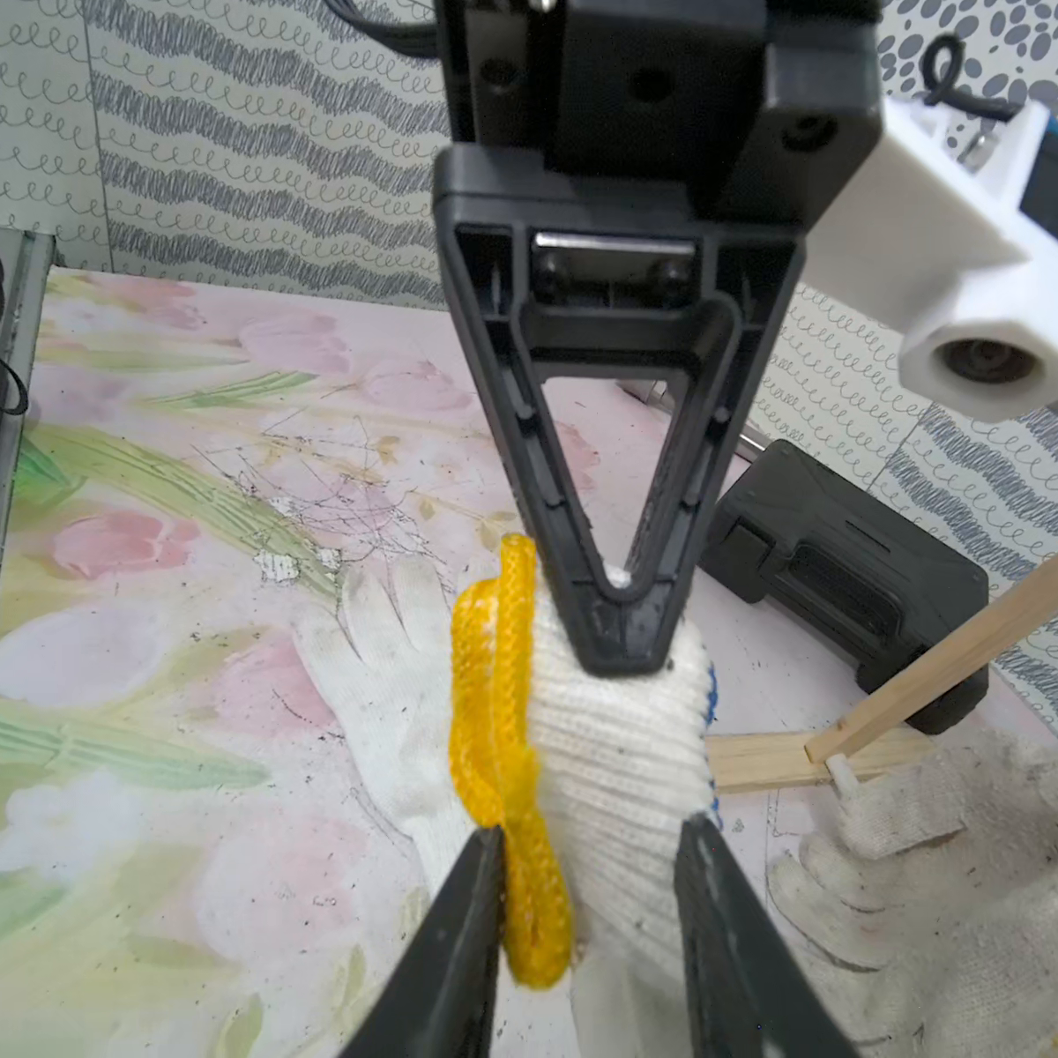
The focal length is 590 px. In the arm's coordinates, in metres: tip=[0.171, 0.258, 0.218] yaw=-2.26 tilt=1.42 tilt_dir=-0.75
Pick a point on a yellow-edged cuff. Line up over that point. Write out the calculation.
Yellow-edged cuff: at (506, 733)
Where the gripper would land: (587, 854)
Offset right in the picture ≈ -0.018 m
Offset up in the picture ≈ 0.011 m
Picture right, in the arm's axes = (cos(yaw), sin(yaw)) = (cos(-2.26), sin(-2.26)) = (-0.636, -0.772)
Picture up, in the arm's axes = (-sin(yaw), cos(yaw)) = (0.772, -0.636)
Move = offset right * picture right + offset up * picture up = -0.018 * (-0.636, -0.772) + 0.011 * (0.772, -0.636) = (0.020, 0.007) m
New position = tip + move = (0.171, 0.258) + (0.020, 0.007) = (0.191, 0.265) m
Distance to move = sqrt(0.020^2 + 0.007^2) = 0.021 m
Already lined up (within 0.02 m)? 0.021 >= 0.02, so no
